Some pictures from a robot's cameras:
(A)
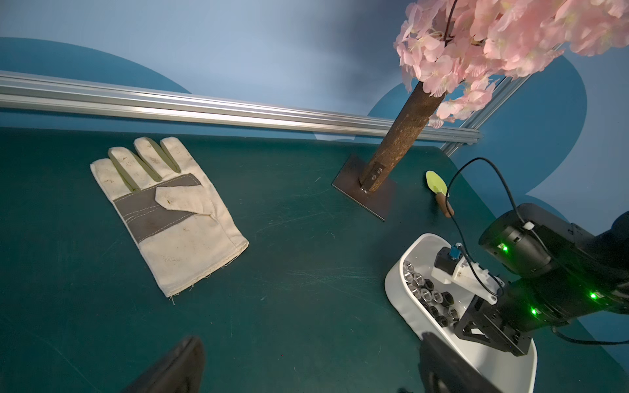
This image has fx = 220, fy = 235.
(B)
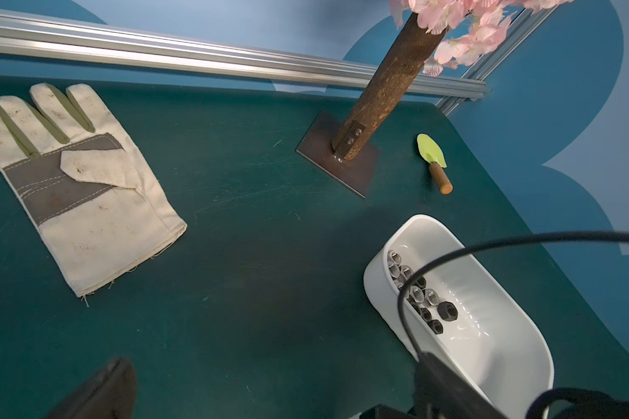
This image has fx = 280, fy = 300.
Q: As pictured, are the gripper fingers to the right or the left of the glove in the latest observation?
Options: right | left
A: right
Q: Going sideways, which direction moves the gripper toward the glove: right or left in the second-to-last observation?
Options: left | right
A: left
